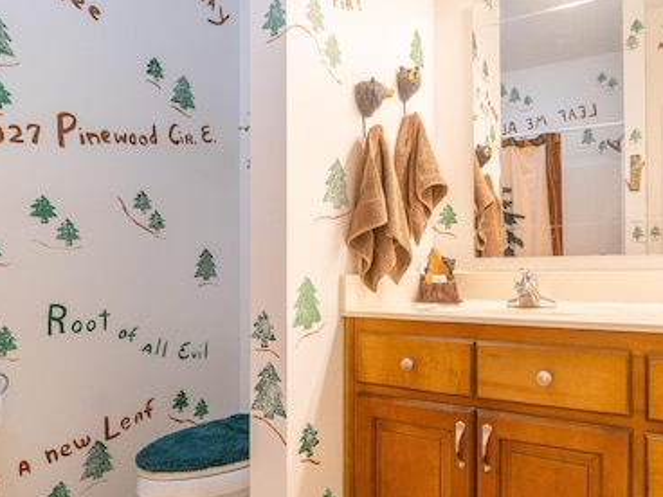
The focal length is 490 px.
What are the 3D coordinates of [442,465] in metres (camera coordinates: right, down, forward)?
(0.29, 0.57, 1.23)

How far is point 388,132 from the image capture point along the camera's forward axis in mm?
1626

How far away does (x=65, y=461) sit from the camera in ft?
6.38

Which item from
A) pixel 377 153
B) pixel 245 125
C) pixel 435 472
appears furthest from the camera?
pixel 245 125

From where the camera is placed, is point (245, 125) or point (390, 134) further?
point (245, 125)

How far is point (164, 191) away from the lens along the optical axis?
7.49 feet

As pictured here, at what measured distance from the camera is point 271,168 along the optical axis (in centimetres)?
133

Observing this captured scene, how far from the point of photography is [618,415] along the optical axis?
0.97m

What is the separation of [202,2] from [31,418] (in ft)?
6.05

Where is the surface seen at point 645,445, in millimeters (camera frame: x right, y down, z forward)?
(670, 422, 929)

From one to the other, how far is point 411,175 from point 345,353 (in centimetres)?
60

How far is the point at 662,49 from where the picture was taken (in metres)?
1.41

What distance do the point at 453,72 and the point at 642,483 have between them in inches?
59.9

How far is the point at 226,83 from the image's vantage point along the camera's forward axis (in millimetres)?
2538

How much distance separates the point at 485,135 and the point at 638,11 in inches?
24.6

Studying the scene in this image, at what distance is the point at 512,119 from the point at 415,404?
108cm

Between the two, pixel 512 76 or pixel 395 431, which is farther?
pixel 512 76

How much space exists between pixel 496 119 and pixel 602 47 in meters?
0.42

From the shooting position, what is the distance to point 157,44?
2.27 m

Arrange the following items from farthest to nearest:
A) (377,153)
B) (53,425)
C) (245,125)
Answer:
1. (245,125)
2. (53,425)
3. (377,153)

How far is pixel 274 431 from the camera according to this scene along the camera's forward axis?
4.30ft

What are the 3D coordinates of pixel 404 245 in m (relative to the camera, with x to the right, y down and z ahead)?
(0.23, -0.01, 1.48)
